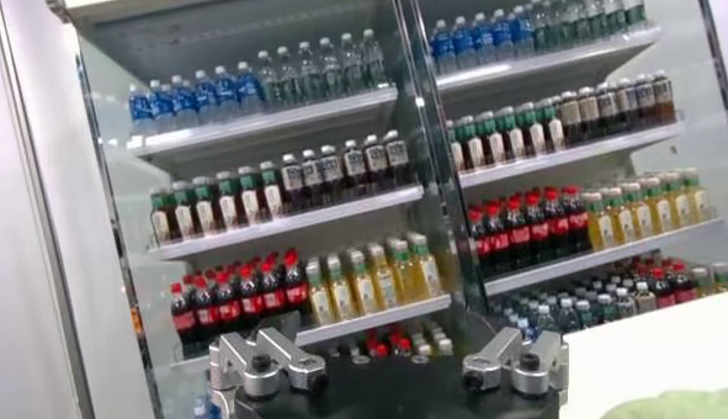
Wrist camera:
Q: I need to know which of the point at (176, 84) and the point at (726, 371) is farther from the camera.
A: the point at (176, 84)
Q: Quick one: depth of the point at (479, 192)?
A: 1.58 m
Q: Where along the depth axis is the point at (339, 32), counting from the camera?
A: 1.50 m
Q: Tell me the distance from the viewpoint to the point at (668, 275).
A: 1.37 m
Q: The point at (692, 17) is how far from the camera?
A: 1.35 m
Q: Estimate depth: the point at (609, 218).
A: 1.36 m
